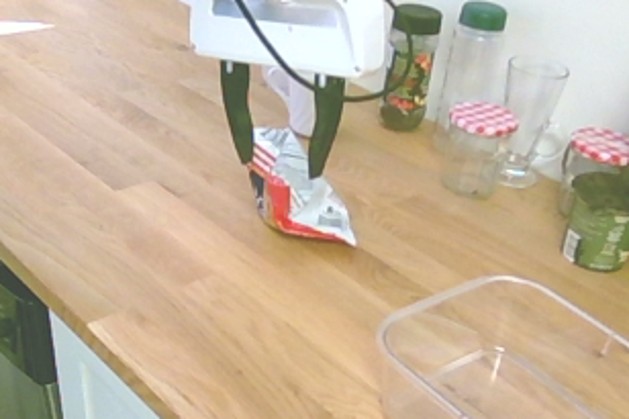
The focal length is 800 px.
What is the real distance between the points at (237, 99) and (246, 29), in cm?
6.7
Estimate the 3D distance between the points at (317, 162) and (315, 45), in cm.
10.4
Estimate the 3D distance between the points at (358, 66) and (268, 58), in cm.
9.6
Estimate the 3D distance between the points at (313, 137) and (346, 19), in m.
0.112
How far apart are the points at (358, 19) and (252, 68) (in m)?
0.149
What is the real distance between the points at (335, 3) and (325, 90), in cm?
7.5
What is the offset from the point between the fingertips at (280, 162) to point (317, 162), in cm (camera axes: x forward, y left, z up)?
-3.5, -3.6, -0.7
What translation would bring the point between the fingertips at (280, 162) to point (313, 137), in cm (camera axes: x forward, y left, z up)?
-4.6, -3.2, 1.3
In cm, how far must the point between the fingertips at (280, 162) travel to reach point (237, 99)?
7.2
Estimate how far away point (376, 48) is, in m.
0.677
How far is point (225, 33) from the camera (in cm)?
73.9
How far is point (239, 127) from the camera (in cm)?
77.8
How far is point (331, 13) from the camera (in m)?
0.670
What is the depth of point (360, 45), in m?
0.660
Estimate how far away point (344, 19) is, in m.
0.660
